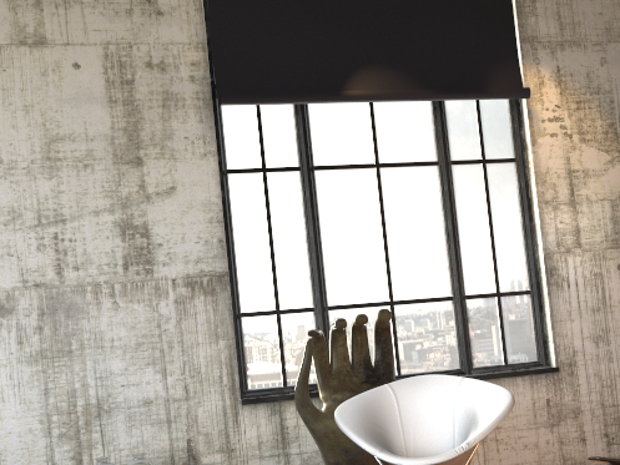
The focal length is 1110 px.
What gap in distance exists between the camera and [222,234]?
778 cm

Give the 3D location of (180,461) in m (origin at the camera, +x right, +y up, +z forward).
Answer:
(-0.89, -1.57, 7.43)

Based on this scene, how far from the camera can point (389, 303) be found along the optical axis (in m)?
8.22

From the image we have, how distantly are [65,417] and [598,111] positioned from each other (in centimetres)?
478

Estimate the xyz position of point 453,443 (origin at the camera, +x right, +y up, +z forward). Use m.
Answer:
(0.87, -1.28, 6.67)

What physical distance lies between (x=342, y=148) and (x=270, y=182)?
0.63 metres

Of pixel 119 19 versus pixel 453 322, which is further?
pixel 453 322

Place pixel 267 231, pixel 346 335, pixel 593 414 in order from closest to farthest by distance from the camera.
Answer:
pixel 346 335, pixel 267 231, pixel 593 414

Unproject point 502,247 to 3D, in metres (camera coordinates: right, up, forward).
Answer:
(1.48, -0.12, 8.60)

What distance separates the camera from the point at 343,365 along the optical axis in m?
7.46

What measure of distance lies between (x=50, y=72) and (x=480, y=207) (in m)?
3.37

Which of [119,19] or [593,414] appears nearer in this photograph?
[119,19]

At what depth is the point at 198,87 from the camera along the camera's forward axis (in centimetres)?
788

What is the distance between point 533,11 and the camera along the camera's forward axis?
350 inches

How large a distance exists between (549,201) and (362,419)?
116 inches

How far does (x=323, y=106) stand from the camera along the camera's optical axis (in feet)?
27.2

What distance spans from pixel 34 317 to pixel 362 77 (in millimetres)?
2967

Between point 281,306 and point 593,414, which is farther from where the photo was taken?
point 593,414

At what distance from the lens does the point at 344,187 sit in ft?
27.1

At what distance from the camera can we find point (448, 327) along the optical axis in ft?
27.4

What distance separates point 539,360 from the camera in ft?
28.1

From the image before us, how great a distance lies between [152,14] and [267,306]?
221 centimetres

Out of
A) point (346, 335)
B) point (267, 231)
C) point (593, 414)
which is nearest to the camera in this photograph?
point (346, 335)
